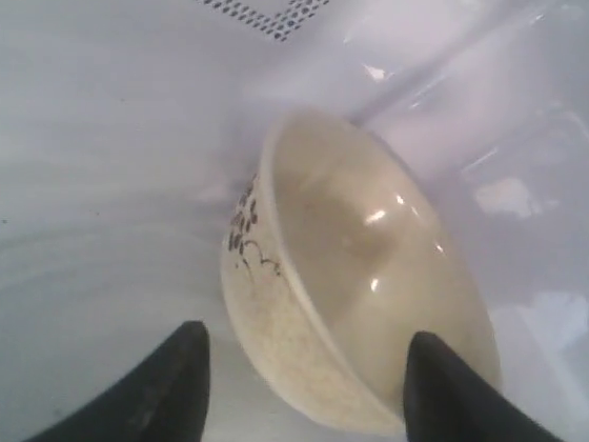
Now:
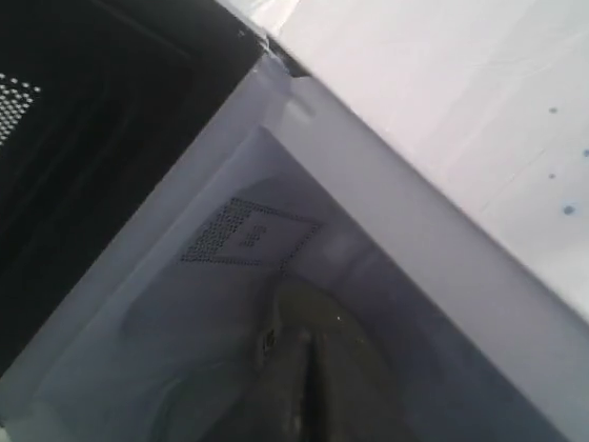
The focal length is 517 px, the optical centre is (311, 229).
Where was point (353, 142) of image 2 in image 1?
out of view
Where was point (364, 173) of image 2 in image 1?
out of view
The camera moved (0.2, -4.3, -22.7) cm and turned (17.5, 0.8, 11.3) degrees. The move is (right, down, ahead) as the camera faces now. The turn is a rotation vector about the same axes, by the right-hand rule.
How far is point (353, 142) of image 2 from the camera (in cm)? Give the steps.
In image 1: out of view, so can't triangulate
Estimated depth ≈ 21.8 cm
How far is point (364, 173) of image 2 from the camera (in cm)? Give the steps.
In image 1: out of view, so can't triangulate
Estimated depth ≈ 21.4 cm
